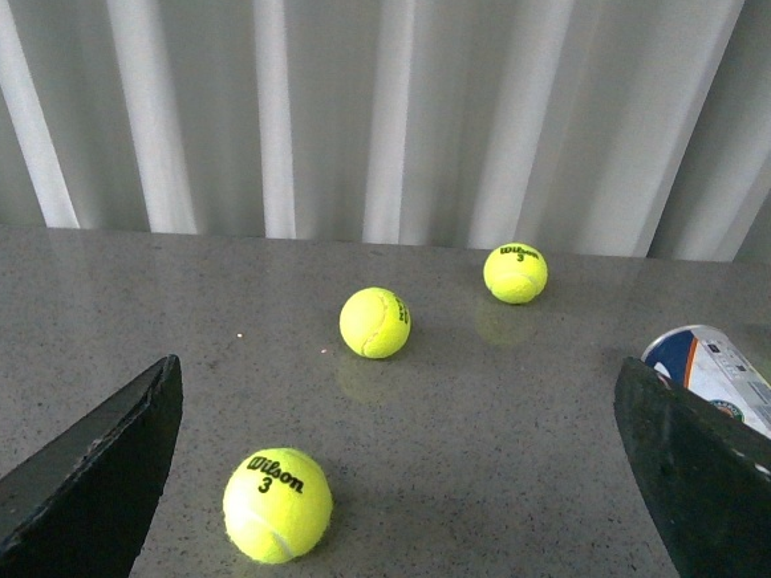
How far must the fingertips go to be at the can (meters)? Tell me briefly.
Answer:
Estimated at 0.342 meters.
